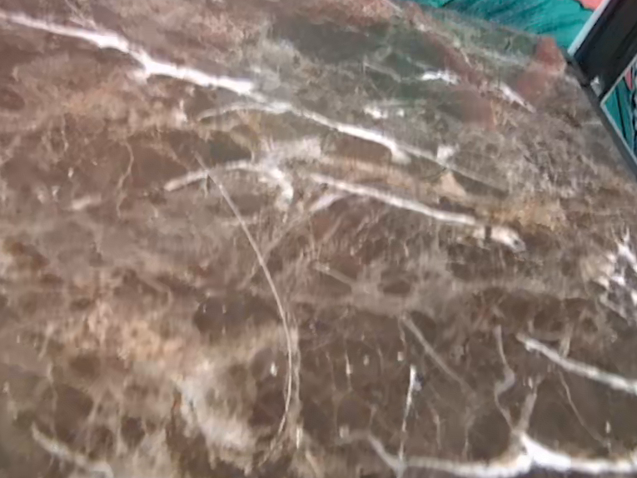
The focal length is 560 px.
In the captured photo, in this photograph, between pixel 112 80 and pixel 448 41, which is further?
pixel 448 41

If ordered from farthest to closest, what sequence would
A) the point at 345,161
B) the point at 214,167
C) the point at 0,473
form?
the point at 345,161
the point at 214,167
the point at 0,473

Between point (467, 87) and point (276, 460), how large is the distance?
262 mm

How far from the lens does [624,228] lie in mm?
309

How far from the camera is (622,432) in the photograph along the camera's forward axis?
0.22m

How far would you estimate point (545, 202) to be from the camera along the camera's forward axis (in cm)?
30.3

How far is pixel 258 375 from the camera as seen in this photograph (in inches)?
7.33

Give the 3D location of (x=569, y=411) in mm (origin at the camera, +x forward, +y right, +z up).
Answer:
(218, 94, -61)

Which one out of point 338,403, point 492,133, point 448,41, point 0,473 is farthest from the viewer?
point 448,41

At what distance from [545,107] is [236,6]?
204 mm

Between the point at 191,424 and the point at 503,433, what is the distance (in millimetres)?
110

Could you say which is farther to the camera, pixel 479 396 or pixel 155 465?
pixel 479 396

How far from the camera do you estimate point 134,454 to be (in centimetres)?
15.7

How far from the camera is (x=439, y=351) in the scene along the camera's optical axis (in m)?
0.22

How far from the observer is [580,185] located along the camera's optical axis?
0.32 metres

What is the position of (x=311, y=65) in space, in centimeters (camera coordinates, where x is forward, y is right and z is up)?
(32.2, -0.6, 9.1)

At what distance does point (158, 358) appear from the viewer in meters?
0.18

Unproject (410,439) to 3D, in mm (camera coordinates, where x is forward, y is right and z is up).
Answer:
(189, 30, -63)

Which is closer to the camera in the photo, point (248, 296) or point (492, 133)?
point (248, 296)

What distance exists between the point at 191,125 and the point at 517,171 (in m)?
0.18

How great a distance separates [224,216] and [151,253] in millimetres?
36

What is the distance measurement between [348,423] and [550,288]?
12.6cm

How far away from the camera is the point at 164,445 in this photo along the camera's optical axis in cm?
16.2
